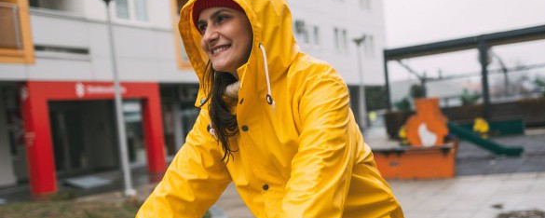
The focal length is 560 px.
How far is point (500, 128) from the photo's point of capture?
21790mm

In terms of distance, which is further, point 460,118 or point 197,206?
point 460,118

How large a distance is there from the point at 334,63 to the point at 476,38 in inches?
612

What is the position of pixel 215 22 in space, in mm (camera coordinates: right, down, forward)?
(-217, -329, 2149)

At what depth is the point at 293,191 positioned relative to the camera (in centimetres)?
169

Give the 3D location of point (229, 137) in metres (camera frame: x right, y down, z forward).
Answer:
(-0.17, 0.11, 2.21)

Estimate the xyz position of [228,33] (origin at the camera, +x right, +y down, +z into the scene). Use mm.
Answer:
(-162, -281, 2087)

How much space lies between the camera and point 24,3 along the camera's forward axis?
15392mm

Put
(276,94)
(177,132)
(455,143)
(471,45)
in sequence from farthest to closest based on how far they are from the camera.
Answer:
(177,132)
(471,45)
(455,143)
(276,94)

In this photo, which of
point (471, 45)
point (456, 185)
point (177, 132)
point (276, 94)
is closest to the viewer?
point (276, 94)

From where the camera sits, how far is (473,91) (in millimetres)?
28556

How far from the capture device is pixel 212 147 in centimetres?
230

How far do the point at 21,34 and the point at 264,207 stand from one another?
1486 cm

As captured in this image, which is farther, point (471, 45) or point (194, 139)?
point (471, 45)

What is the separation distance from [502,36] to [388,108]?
5479 millimetres

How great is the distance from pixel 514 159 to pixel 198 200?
12387 millimetres

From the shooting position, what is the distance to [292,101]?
199 centimetres

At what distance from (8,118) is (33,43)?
13.8 feet

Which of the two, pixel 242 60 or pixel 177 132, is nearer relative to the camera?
pixel 242 60

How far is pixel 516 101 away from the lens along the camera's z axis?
24.6 meters

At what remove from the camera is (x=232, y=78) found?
2.35 metres

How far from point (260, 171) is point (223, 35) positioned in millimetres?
528

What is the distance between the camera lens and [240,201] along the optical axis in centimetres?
1059
